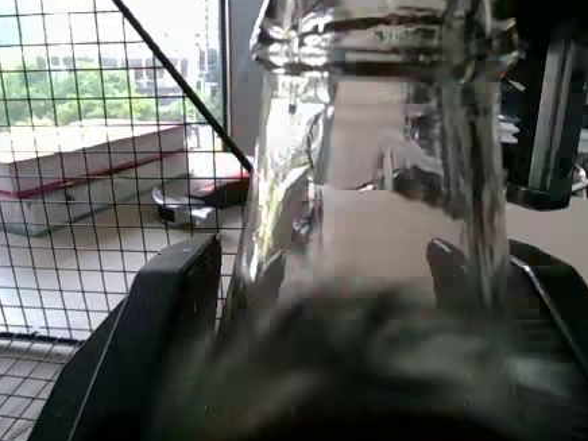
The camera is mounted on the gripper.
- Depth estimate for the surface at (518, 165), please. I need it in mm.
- Somewhere near 119 millimeters.
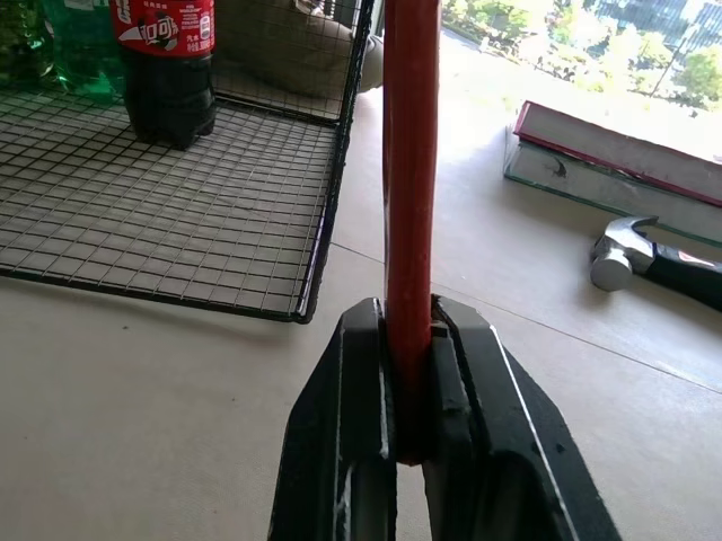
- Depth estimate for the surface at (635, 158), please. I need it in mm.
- Somewhere near 372 millimeters.
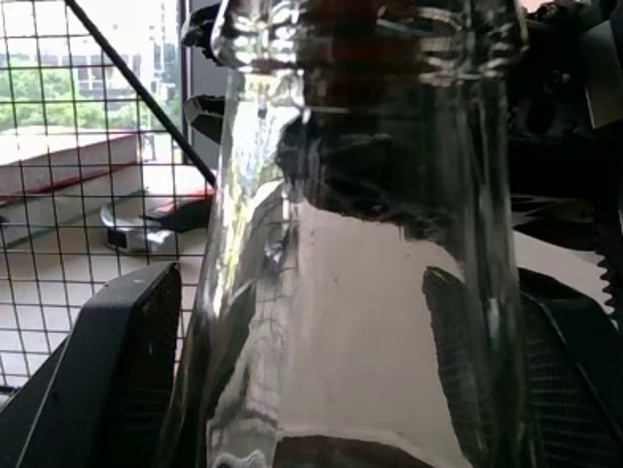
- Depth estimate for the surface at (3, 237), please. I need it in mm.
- Somewhere near 457 millimeters.
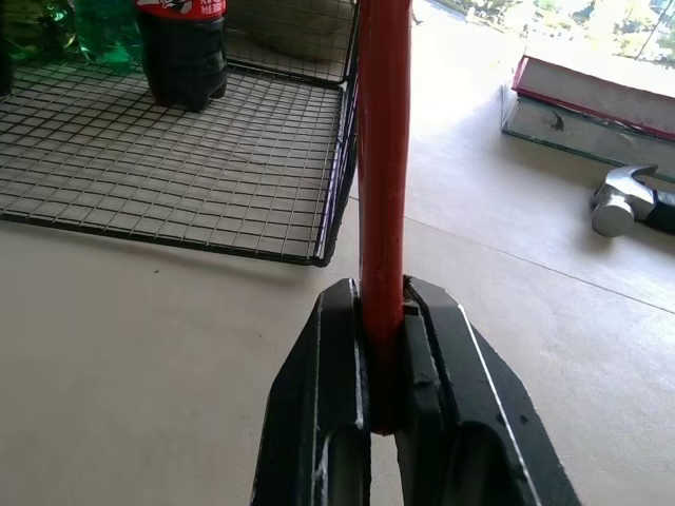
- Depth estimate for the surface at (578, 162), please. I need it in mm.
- Somewhere near 373 millimeters.
